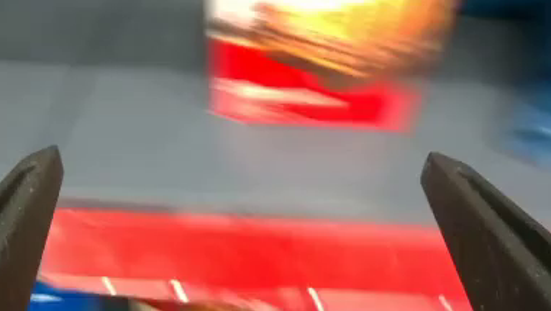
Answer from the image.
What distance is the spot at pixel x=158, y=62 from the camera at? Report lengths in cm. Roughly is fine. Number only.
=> 32
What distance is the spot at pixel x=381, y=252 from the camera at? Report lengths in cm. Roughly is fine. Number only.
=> 23
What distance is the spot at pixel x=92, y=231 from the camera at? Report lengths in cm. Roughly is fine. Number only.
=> 22
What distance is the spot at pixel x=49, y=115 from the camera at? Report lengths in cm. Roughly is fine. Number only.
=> 27
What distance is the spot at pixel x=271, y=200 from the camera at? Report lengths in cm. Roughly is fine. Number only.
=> 24
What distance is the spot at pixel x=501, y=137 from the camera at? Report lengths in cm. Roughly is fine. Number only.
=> 29
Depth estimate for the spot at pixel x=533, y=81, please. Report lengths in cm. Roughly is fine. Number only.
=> 33
